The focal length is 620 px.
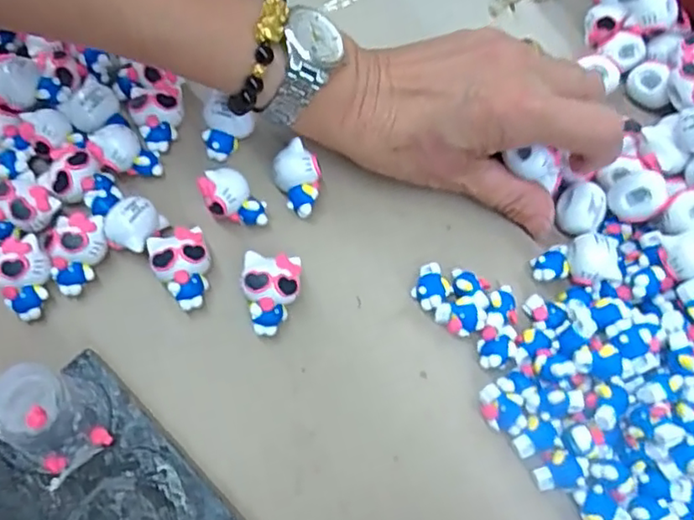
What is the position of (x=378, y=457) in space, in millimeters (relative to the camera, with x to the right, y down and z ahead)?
(13, 83, 262)

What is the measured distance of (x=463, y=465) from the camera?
0.264m

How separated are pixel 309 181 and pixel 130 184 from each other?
88mm

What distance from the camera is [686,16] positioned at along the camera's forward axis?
1.167 feet

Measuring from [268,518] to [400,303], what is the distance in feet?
0.357

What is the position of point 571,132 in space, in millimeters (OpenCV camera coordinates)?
(95, -54, 267)

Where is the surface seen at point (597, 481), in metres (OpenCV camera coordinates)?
(0.101, 0.089, 0.254)

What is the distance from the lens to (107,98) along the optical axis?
304 mm

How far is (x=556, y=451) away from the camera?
0.851 ft

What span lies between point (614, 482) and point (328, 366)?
12.4 cm

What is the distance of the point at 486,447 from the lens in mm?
267

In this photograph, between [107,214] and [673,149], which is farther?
[673,149]

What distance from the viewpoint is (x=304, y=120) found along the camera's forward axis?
0.907 feet

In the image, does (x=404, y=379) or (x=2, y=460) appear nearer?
(x=2, y=460)

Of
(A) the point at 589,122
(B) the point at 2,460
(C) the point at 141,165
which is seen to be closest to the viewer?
(B) the point at 2,460

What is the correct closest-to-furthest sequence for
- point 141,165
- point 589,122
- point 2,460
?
point 2,460
point 589,122
point 141,165

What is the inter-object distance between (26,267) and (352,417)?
0.501 ft

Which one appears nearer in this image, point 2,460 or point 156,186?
point 2,460

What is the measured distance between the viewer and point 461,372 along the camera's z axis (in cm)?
28.0

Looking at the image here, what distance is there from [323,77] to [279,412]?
14.5 centimetres

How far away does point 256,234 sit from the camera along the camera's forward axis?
297 mm

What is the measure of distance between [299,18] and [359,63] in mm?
34

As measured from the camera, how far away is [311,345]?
27.7 centimetres
